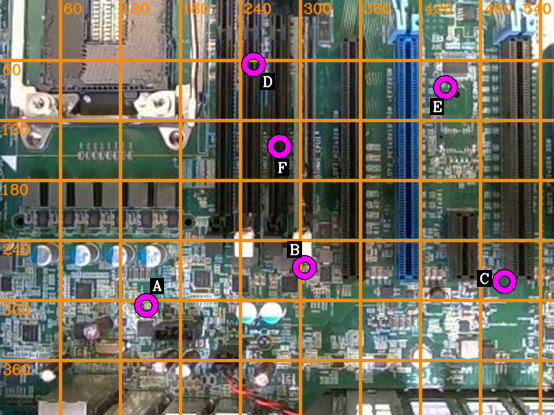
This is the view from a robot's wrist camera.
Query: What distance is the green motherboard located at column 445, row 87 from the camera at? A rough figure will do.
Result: About 0.20 m.
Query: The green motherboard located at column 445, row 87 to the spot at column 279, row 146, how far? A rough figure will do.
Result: About 0.07 m.
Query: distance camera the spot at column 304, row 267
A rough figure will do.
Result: About 0.21 m.
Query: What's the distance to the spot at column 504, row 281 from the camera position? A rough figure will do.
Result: About 0.20 m.
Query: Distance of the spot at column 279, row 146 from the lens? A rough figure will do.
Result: About 0.21 m.
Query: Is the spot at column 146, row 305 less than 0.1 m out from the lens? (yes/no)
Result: No.
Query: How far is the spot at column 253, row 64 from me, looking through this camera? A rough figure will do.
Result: About 0.21 m.
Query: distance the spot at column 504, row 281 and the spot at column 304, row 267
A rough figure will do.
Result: About 0.08 m.
